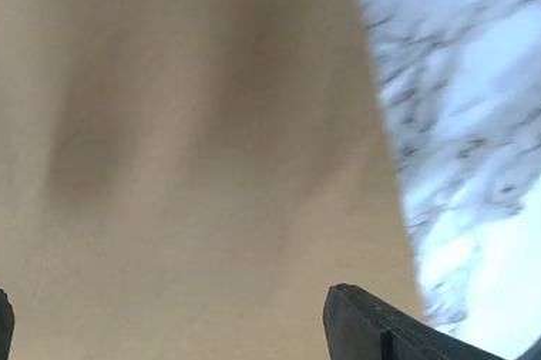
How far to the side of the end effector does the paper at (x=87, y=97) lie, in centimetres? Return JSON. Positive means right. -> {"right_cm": -2.3}
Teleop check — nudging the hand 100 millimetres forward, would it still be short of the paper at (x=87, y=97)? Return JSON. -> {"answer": false}
